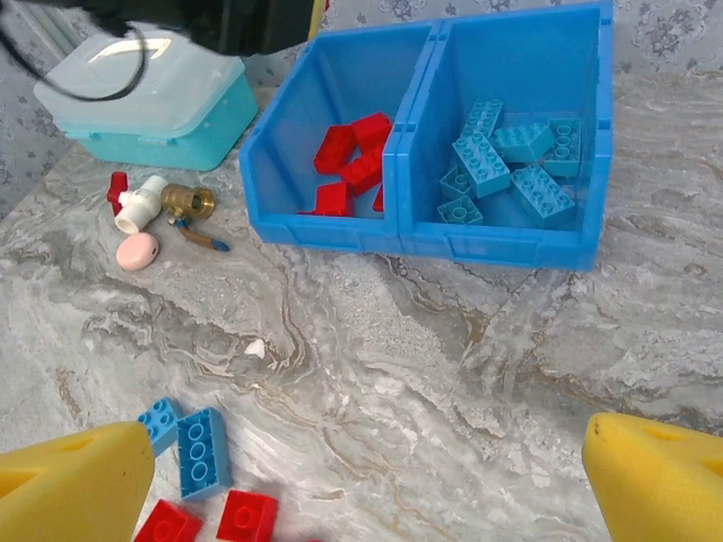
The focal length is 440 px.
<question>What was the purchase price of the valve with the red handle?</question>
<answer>The photograph cannot reveal that.</answer>
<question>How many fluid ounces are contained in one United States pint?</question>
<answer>One United States pint contains 16 United States fluid ounces.</answer>
<question>Please compare the brass fitting at (183, 201) and the blue lego at (203, 453) and say which is nearer to the camera.</question>
<answer>The blue lego.</answer>
<question>The pink disc at (134, 250) or the red lego at (245, 515), farther from camera?</question>
<answer>The pink disc.</answer>
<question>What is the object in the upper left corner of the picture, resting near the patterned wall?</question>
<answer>It is a teal plastic box with a translucent whitish lid.</answer>
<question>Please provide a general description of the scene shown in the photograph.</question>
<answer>A marbled grey and brown surface holds toy building bricks, some lying loose in the foreground and others sorted by colour into open containers. Several other items, including valves and a lidded box, rest towards the left. Yellow gripper fingers are visible at the lower left and lower right edges.</answer>
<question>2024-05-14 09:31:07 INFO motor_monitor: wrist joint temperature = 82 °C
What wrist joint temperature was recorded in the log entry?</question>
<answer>The recorded wrist joint temperature was 82 °C.</answer>
